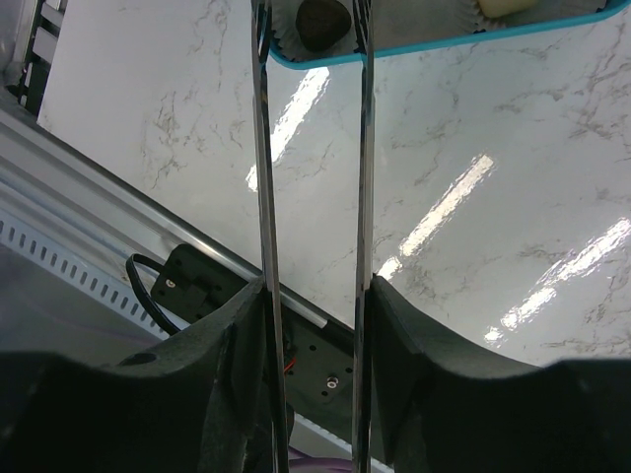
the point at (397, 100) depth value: 10 inches.
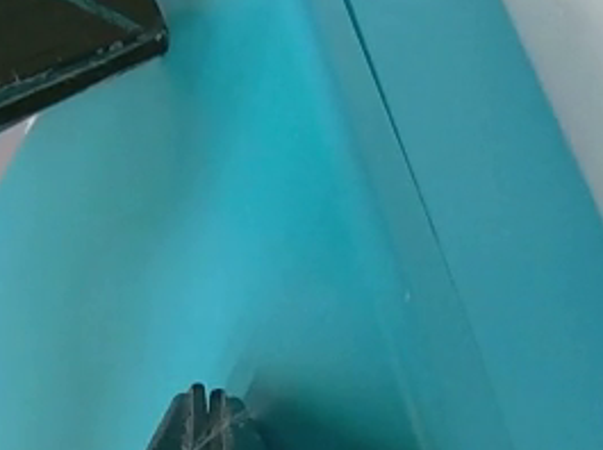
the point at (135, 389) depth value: 7 inches.
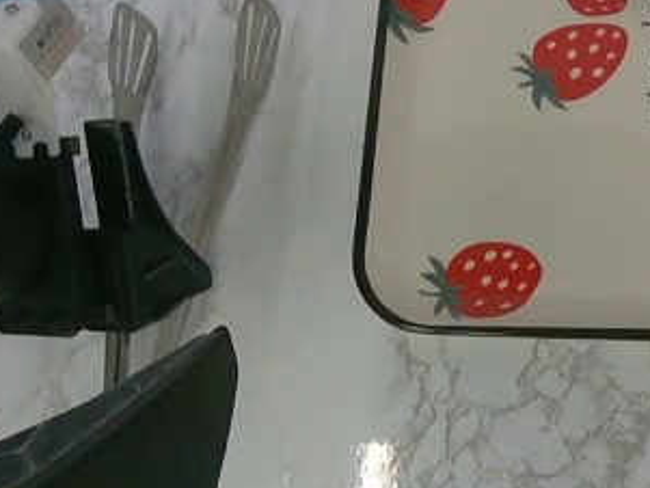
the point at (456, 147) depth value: 18 inches.
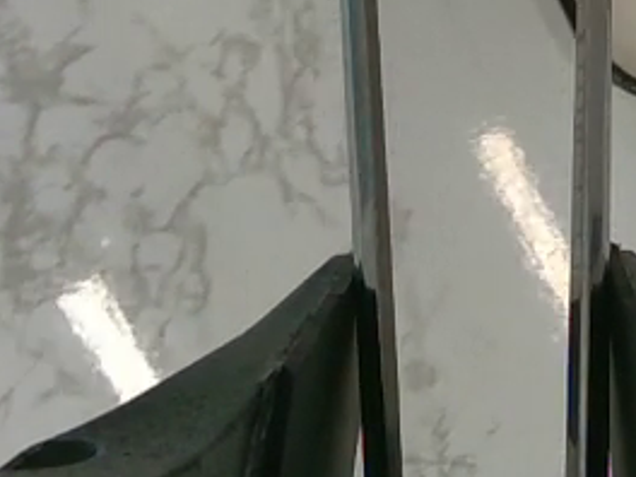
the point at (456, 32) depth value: 14 inches.
